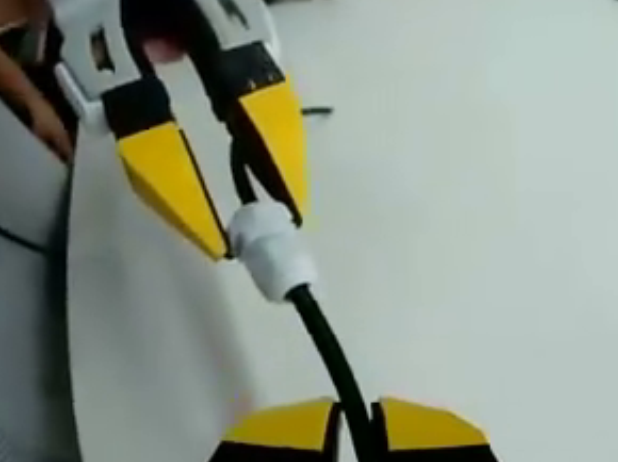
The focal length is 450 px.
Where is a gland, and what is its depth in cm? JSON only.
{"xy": [267, 252], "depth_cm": 13.2}
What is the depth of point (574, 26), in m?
0.571
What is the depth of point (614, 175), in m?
0.319
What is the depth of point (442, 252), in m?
0.270
